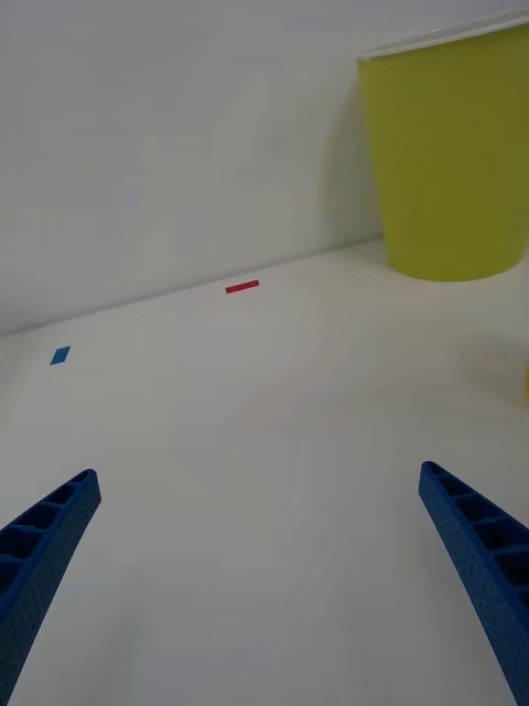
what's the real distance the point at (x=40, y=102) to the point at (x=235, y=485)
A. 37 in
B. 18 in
B

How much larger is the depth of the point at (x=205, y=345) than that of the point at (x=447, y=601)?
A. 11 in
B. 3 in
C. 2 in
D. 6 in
A

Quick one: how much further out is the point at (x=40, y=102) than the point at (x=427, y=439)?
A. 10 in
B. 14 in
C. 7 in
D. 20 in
C

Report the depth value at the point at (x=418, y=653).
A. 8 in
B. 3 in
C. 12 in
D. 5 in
A

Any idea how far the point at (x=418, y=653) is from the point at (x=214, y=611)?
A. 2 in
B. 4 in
B

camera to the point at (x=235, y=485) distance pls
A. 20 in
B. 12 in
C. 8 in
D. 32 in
B

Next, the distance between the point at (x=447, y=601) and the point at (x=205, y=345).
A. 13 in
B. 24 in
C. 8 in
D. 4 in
A

